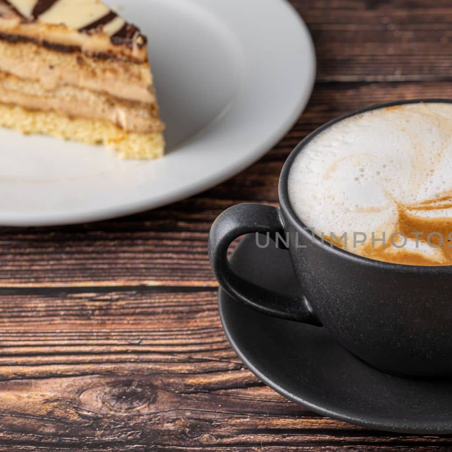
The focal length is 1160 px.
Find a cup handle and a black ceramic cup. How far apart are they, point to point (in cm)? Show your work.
Cup handle: pixel (241, 286), depth ≈ 40.8 cm
Black ceramic cup: pixel (405, 293), depth ≈ 36.9 cm
Gap across the image ≈ 5.6 cm
Depth gap = 40.8 − 36.9 = 3.9 cm
Distance = √(gap across the image² + depth gap²) = √(5.6² + 3.9²) = 6.8 cm
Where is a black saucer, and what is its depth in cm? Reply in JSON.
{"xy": [450, 399], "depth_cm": 38.9}
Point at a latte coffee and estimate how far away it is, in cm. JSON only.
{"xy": [433, 183], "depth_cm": 40.4}
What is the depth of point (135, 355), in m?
0.447
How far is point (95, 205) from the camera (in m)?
0.508
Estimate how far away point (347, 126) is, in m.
0.425
